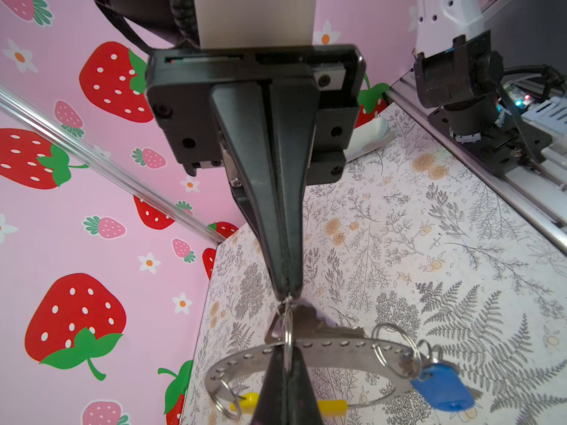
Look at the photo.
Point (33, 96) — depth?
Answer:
about 63.2 centimeters
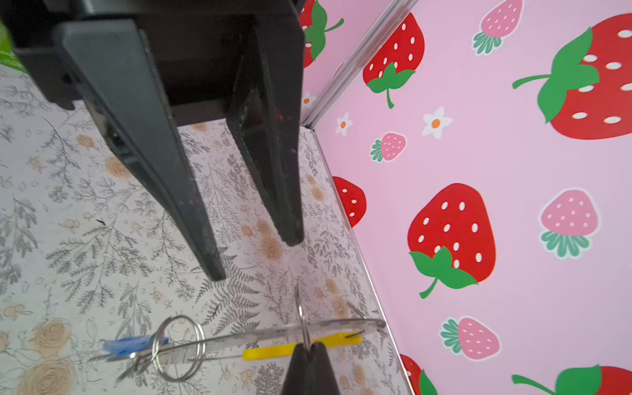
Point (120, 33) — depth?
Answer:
about 8.1 centimeters
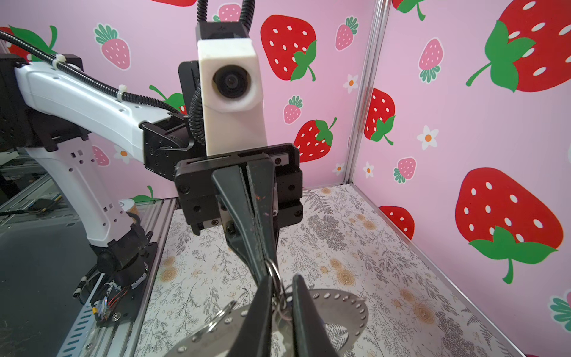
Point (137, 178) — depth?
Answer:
about 70.6 centimeters
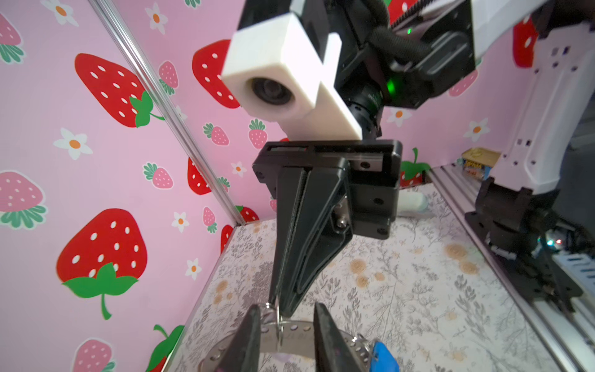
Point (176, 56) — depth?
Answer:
about 60.9 centimeters
